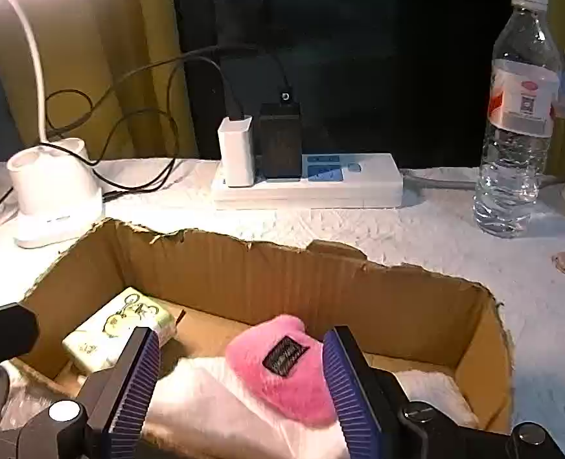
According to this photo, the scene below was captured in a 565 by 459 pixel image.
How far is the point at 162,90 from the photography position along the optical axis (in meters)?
0.552

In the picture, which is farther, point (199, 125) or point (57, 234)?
point (199, 125)

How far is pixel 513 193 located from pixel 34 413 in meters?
0.384

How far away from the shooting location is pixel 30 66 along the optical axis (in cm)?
43.6

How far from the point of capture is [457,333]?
0.219m

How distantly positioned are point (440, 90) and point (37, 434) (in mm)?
932

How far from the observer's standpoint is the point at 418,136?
88.2 cm

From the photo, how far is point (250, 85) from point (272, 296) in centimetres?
63.6

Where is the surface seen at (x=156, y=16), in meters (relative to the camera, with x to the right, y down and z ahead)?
(-0.168, -0.298, 0.478)

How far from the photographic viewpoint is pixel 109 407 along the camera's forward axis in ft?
0.254

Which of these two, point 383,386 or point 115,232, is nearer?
point 383,386

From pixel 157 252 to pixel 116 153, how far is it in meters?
0.376

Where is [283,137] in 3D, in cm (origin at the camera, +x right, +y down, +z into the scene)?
(0.2, -8.5, 36.4)

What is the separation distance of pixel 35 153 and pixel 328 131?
63.5 cm

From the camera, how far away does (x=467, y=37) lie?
0.753m

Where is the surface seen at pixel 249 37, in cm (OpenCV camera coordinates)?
(-5.9, -38.1, 72.4)

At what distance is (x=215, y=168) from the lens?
0.454 metres

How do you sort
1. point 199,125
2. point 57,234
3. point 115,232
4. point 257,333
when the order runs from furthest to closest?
point 199,125
point 57,234
point 115,232
point 257,333

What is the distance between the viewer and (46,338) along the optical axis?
0.719 feet

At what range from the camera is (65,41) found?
43.7cm

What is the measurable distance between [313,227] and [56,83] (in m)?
0.403

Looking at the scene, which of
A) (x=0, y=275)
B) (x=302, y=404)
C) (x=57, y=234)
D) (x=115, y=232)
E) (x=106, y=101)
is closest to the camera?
(x=302, y=404)

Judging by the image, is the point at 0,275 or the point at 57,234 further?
the point at 57,234
